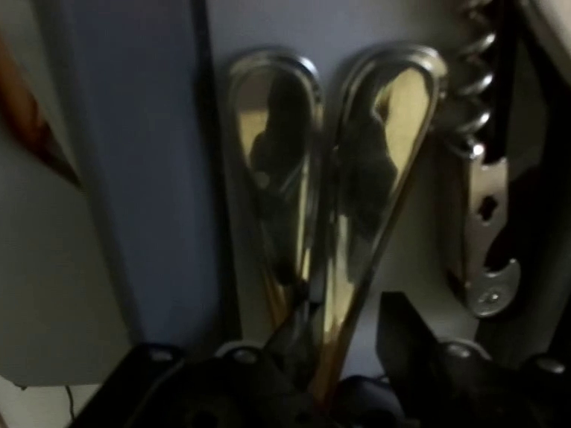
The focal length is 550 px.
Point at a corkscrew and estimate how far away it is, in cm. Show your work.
Position in the image: (471, 164)
Endpoints: (439, 162), (504, 156)
Size in pixels = √((504 − 439)² + (162 − 156)²) = 65 px
Real size ≈ 1.5 cm
Depth = focal length × real size ÷ size in pixels = 550 × 1.5 ÷ 65 = 12.7 cm
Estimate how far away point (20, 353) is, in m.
0.18
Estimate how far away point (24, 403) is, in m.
0.22
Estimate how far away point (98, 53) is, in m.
0.09
